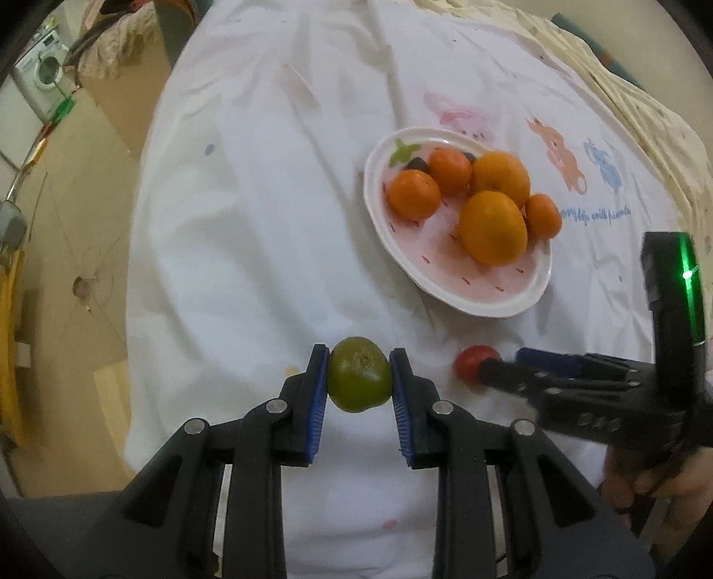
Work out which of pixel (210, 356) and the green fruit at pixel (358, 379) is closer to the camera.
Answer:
The green fruit at pixel (358, 379).
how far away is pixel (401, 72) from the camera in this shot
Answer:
About 26.0 cm.
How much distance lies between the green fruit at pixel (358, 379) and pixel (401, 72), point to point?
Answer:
About 34.3 cm.
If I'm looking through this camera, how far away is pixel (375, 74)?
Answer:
About 26.2 cm.
